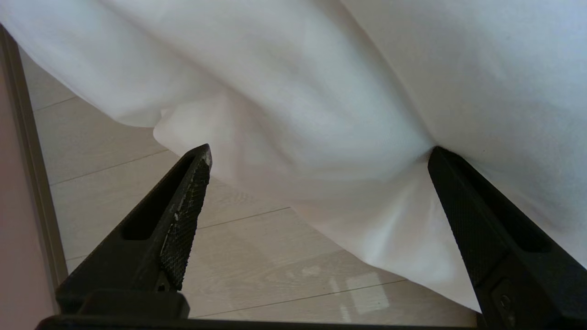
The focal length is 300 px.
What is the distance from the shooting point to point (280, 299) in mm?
650

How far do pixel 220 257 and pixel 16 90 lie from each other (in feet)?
2.135

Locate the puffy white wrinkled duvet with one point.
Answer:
(320, 106)

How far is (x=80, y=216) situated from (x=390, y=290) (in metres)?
0.757

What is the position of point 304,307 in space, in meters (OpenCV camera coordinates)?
(0.022, 0.297, 0.639)

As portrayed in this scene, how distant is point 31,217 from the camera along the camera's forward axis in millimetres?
751

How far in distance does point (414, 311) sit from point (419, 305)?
0.058ft

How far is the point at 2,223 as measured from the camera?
2.282 ft

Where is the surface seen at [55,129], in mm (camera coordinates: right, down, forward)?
(-585, -97, 724)

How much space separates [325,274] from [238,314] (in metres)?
0.227

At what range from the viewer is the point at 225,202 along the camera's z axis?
25.82 inches

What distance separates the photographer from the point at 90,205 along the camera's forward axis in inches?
28.87

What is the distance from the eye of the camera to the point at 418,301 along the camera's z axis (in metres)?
0.587

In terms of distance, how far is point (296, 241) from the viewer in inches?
24.82

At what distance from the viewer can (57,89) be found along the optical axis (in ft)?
2.331
